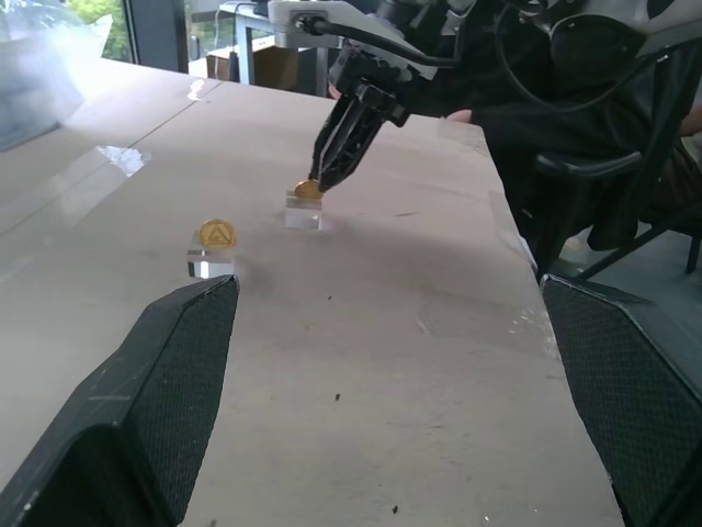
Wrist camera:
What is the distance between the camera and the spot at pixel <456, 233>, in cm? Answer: Maybe 35.9 cm.
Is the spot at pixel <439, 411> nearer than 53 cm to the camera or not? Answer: yes
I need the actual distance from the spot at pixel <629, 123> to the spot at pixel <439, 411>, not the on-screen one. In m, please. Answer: I'd say 0.786 m.
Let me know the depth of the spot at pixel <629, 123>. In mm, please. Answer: 766 mm.
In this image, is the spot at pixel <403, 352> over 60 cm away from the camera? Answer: no
